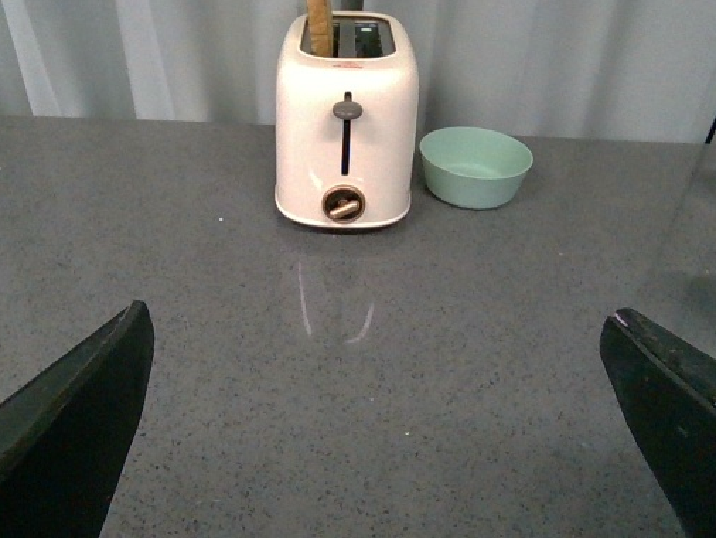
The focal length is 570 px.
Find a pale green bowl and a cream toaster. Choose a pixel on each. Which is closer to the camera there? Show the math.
Pale green bowl: at (469, 156), depth ≈ 67.2 cm
Cream toaster: at (345, 106), depth ≈ 45.3 cm
Compare the depths: 45.3 < 67.2
Closer to the camera: cream toaster
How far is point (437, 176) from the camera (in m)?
0.59
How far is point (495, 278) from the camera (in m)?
0.50
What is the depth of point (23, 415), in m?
0.07
